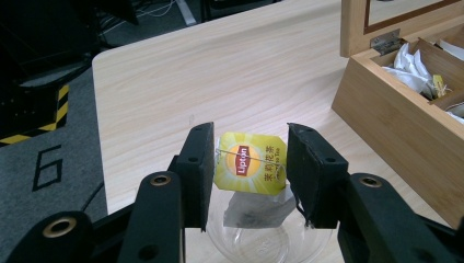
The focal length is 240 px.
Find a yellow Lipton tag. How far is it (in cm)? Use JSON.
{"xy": [250, 167], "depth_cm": 10.7}
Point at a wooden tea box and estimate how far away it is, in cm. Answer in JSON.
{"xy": [402, 123], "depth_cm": 21.0}
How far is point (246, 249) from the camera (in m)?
0.195
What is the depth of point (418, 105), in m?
0.191
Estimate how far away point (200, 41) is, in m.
0.409
